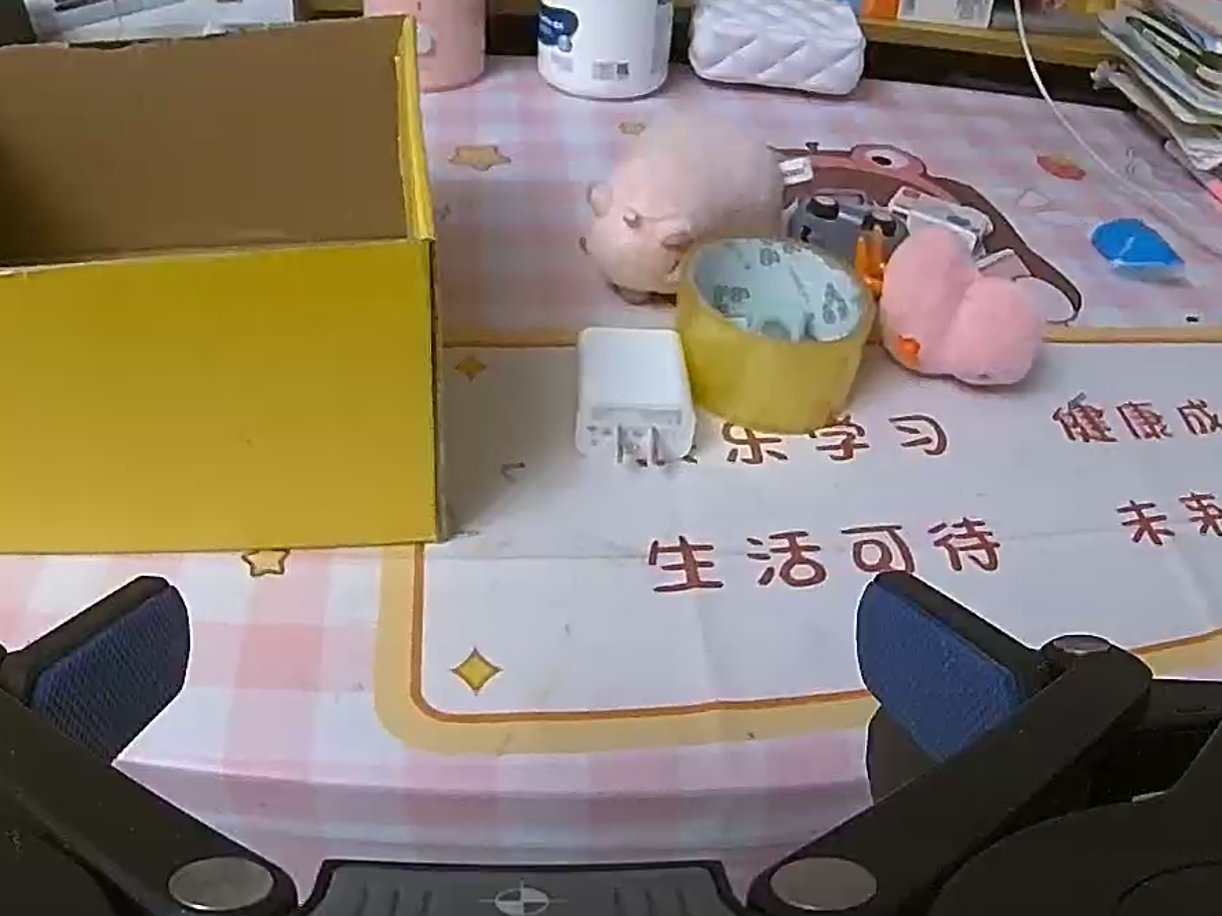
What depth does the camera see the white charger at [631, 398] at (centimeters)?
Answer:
37.5 cm.
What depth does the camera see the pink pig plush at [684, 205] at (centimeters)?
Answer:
44.2 cm.
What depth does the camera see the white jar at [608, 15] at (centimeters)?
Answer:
64.4 cm.
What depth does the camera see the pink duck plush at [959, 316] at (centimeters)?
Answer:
41.0 cm.
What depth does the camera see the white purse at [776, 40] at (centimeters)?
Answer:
67.9 cm.
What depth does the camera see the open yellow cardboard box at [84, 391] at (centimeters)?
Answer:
29.4 cm.
